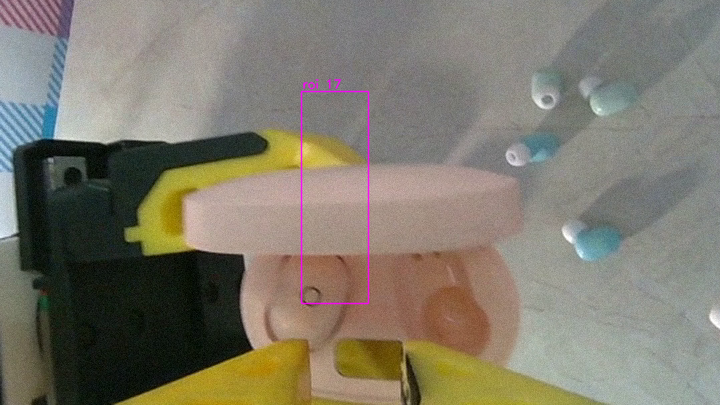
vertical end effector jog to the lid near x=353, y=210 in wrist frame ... 0.03 m up.
